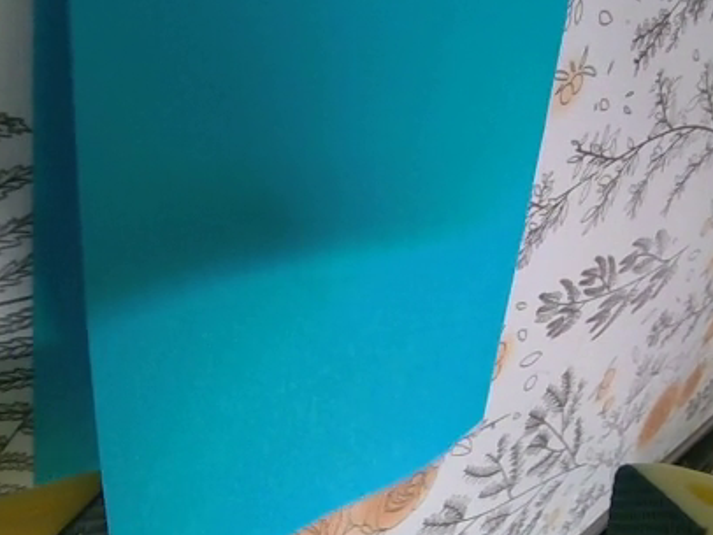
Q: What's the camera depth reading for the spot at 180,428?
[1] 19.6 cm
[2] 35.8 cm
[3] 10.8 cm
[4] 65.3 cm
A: 3
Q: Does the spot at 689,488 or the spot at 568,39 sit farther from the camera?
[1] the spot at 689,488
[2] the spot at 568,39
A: 2
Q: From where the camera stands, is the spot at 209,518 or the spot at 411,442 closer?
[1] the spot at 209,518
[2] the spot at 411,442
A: 1
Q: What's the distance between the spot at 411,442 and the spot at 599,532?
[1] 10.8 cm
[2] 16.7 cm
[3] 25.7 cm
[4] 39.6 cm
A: 3
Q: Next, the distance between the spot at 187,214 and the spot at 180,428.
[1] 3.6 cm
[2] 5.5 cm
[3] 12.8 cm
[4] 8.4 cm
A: 1
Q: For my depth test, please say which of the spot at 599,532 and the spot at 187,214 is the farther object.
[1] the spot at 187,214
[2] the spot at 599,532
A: 2
